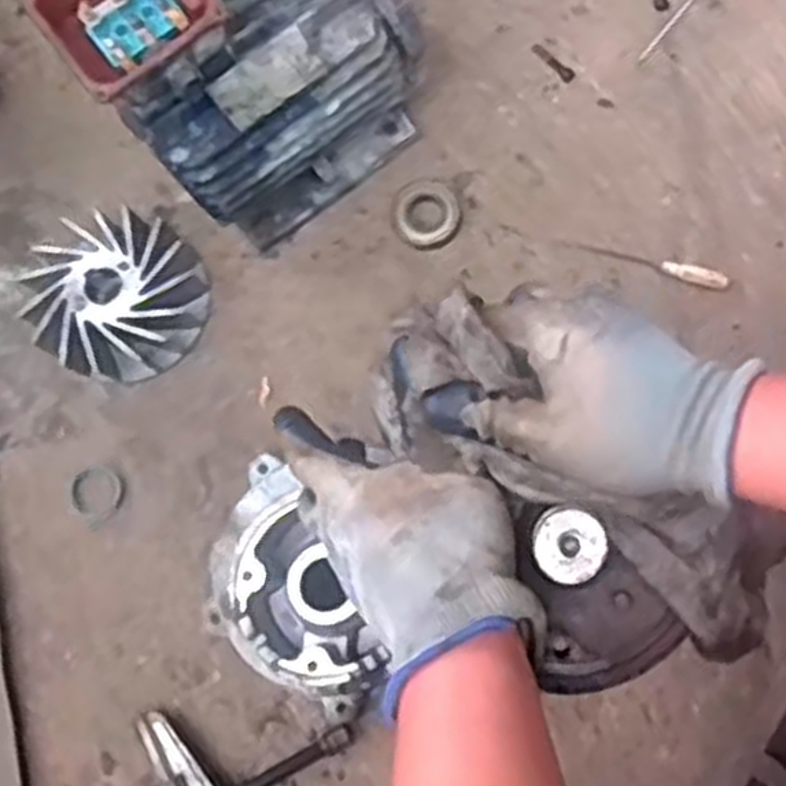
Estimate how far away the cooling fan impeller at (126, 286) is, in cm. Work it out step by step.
Opposite edges: (18, 283), (210, 283)
Actual span ≈ 15.8 cm
Span in the image = 210 - 18 = 192 px
Focal length ≈ 1020 px
Depth = focal length * actual span / span in the image = 1020 * 15.8 / 192 = 83.9 cm
